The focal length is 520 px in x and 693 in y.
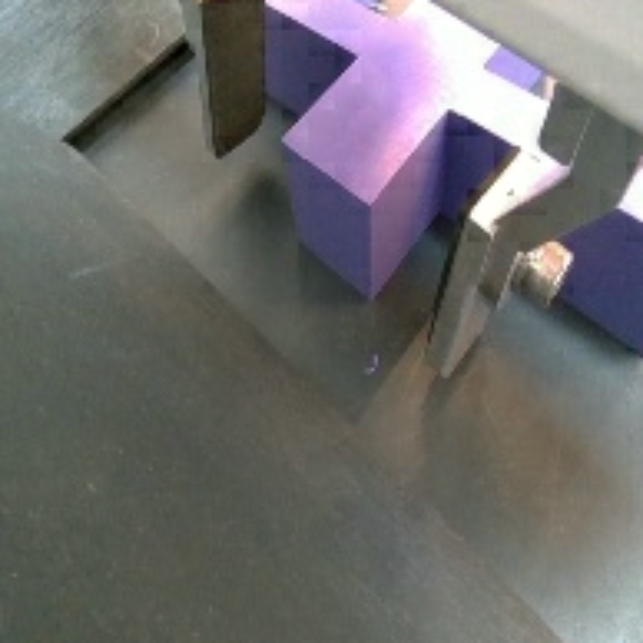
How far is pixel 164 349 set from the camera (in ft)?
0.342

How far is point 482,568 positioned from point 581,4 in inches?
3.07

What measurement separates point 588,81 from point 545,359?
0.082m

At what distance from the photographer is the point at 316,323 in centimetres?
14.8

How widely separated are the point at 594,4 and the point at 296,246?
0.108 m

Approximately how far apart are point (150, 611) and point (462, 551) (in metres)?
0.069

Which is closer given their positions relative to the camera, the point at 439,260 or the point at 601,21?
the point at 601,21

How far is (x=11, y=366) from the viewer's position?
0.076m

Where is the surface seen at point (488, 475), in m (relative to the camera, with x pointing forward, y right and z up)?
(0.125, 0.040, -0.027)

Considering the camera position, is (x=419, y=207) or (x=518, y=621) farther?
(x=419, y=207)

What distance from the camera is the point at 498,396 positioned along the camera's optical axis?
13.4 cm

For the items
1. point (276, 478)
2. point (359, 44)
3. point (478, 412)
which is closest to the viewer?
point (276, 478)

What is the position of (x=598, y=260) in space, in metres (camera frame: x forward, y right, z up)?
(0.130, 0.068, 0.011)

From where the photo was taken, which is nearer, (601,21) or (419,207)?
(601,21)

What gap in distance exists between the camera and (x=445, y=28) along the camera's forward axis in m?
0.154

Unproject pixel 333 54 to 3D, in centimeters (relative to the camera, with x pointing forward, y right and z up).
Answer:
(15.8, 0.3, 6.1)

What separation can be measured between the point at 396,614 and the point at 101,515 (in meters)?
0.045

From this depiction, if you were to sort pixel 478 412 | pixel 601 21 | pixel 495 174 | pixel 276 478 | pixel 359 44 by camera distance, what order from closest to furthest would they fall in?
pixel 601 21 < pixel 276 478 < pixel 495 174 < pixel 478 412 < pixel 359 44

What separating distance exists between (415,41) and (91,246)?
0.329ft

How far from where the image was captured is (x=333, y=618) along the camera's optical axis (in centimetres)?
7.2

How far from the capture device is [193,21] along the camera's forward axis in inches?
5.65

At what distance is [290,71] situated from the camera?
0.584 ft

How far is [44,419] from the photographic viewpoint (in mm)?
71
